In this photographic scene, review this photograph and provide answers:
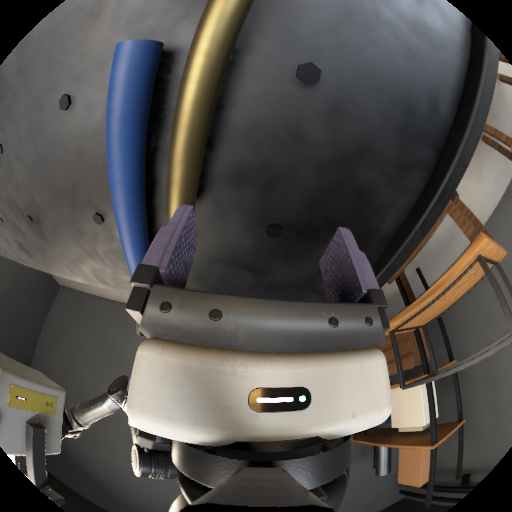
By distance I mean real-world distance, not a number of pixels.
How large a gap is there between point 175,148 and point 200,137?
0.016 meters

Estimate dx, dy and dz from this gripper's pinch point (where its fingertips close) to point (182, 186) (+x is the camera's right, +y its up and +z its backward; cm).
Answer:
(-5.4, 3.2, 1.5)

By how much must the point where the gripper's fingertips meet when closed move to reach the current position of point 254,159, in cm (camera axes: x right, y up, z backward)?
(-0.7, 5.4, 0.7)

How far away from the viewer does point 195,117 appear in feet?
0.271

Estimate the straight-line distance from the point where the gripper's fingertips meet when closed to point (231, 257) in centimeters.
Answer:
8.0

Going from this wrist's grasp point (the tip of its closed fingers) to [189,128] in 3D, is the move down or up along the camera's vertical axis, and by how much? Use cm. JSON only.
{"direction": "up", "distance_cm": 5.8}

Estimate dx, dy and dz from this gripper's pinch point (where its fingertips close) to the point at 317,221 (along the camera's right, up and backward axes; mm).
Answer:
(49, 17, -32)

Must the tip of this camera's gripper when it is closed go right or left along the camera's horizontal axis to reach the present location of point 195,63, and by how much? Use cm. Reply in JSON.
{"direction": "left", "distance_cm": 3.6}

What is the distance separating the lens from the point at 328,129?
0.103 metres

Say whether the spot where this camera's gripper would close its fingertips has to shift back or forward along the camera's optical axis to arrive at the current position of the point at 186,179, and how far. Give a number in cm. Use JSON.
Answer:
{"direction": "back", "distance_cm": 1.8}

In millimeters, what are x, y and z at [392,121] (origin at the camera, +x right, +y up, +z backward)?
(97, 96, -88)

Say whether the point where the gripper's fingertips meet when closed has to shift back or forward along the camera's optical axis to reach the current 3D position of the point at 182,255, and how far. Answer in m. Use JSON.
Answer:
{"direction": "back", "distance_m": 0.028}

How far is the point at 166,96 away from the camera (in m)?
0.085

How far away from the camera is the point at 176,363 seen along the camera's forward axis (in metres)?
0.047

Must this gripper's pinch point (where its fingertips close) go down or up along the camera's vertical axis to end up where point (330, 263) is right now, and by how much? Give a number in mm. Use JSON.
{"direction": "down", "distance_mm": 19}

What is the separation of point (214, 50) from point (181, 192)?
9.2cm

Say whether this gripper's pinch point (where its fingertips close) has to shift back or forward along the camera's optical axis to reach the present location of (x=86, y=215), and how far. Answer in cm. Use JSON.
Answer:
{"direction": "forward", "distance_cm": 2.5}

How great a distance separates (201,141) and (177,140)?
1.5 cm

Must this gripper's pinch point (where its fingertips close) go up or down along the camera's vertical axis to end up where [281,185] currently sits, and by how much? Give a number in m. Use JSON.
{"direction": "up", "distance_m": 0.040}

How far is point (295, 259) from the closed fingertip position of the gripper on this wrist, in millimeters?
82
